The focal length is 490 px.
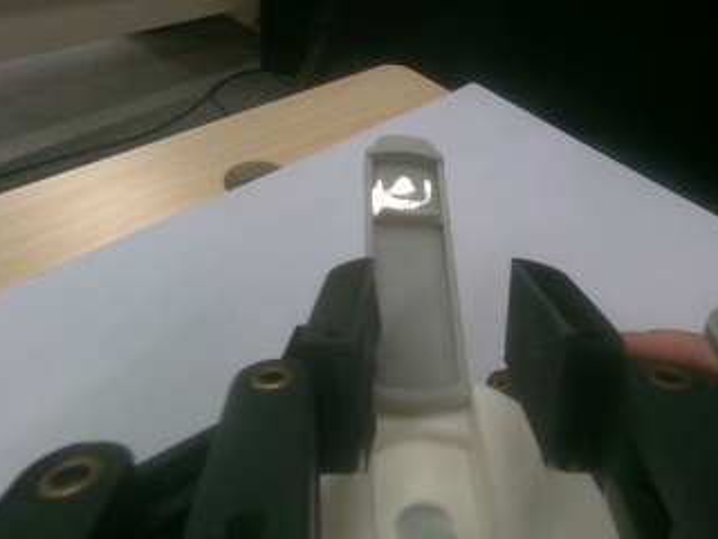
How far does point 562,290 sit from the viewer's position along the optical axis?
8.7cm

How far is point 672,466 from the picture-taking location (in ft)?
0.17

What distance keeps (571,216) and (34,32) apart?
54.26 inches

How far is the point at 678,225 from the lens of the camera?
360 millimetres

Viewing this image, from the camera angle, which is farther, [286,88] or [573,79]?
[286,88]

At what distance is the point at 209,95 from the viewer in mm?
1656

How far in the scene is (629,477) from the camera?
0.214ft

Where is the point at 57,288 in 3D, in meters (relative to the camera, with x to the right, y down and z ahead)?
(-0.157, 0.010, 0.264)

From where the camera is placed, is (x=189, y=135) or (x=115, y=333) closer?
(x=115, y=333)

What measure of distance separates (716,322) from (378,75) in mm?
473

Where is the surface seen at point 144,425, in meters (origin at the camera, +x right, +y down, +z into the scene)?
(-0.094, 0.069, 0.221)

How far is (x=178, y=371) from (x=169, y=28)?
205.0 centimetres

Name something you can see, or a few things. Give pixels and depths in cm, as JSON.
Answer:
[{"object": "narrow grey strip", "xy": [409, 279], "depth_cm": 12.7}]

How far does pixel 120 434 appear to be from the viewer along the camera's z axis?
0.22 m

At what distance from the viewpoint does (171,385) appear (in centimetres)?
23.5

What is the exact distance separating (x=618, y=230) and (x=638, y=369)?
1.054 feet

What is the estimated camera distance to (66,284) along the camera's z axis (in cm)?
26.6

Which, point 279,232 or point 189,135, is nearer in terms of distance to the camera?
point 279,232
